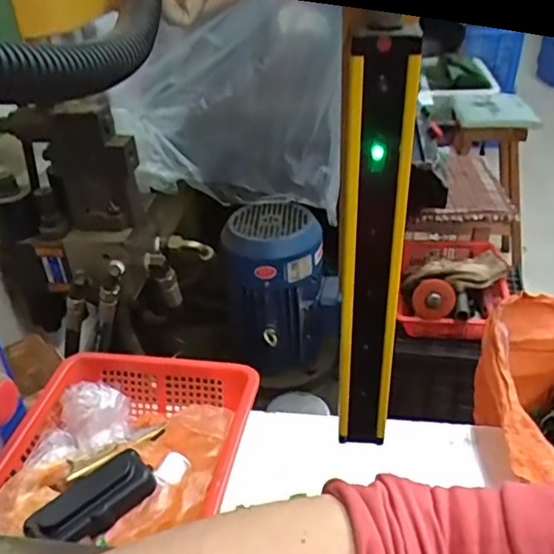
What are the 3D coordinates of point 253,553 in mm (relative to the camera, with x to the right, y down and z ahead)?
(-8, 89, 189)

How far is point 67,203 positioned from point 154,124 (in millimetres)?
189

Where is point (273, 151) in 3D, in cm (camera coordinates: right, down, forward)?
(-0.6, -22.3, 104.4)

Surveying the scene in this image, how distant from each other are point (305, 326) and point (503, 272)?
42.2 cm

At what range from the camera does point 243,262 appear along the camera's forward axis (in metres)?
1.070

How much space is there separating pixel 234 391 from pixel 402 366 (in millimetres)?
578

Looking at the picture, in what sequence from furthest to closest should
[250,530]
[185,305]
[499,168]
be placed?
[499,168]
[185,305]
[250,530]

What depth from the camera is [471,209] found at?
1.281m

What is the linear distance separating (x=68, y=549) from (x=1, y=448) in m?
0.218

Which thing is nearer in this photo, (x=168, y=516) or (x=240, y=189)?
(x=168, y=516)

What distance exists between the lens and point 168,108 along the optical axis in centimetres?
94.4

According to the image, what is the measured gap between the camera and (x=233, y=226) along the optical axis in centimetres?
109.1

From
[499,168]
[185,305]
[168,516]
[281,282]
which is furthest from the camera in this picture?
[499,168]

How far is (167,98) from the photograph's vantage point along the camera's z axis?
37.42 inches

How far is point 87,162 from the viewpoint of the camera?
2.888 ft

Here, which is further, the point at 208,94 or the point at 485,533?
the point at 208,94

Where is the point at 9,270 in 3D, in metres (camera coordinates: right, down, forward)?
(-0.444, -0.011, 0.976)

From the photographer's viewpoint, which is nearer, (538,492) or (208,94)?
(538,492)

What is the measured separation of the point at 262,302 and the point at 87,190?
1.232ft

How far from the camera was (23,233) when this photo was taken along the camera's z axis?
0.932 meters

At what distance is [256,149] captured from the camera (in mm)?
1039

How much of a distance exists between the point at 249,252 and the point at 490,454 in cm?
56.1

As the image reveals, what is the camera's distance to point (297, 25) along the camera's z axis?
2.789ft
